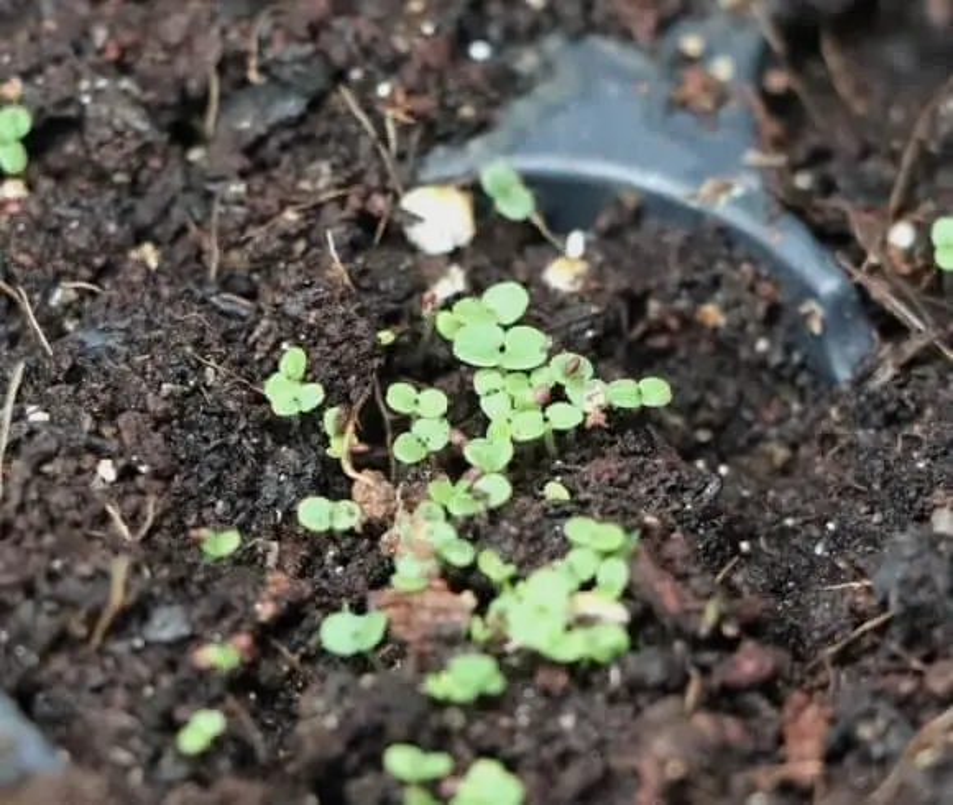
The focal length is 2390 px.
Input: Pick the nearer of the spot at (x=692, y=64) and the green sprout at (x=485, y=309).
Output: the green sprout at (x=485, y=309)
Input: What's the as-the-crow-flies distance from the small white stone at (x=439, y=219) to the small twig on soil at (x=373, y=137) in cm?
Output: 1.0 cm
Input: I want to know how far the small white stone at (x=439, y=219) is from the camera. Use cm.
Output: 21.1 cm
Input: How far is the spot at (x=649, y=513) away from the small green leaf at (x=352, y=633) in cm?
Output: 2.6 cm
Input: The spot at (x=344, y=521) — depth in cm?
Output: 18.7 cm
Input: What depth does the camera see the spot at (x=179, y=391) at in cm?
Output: 19.2 cm
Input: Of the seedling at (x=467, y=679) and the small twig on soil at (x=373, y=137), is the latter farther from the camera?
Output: yes
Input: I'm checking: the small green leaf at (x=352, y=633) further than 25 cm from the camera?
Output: no
